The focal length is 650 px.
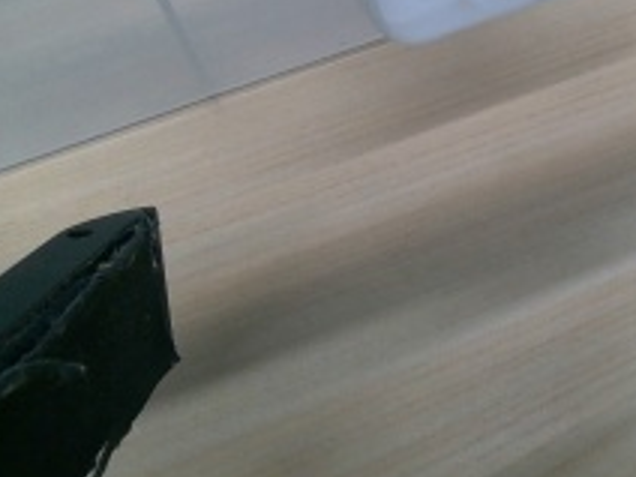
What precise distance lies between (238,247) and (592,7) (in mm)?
102

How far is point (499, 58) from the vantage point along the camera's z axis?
148 mm

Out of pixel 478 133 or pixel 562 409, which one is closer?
pixel 562 409

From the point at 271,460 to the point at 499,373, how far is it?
0.046 meters

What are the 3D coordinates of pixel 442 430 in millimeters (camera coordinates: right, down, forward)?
(24, 36, 123)

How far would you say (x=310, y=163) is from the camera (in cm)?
14.6

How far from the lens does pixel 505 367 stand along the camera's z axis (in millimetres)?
125

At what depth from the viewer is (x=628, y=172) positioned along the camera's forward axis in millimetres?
134

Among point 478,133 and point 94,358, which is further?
point 478,133

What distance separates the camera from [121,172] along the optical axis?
0.499 ft

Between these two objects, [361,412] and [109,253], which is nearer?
[109,253]

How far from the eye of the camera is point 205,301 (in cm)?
13.9

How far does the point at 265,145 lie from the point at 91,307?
0.077 m

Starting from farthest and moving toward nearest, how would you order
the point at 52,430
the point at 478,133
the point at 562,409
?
the point at 478,133 → the point at 562,409 → the point at 52,430

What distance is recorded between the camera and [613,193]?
0.133 meters

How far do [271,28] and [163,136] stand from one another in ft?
0.119

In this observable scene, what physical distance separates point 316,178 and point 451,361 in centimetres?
4.9

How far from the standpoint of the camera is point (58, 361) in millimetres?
74

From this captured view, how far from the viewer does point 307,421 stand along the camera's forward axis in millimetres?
128

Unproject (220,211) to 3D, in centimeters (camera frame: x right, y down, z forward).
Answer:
(-2.0, -0.6, 14.6)

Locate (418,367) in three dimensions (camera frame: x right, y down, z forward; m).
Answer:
(0.020, 0.025, 0.128)

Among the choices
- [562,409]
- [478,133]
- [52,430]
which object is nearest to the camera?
[52,430]

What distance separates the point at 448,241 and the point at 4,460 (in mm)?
91
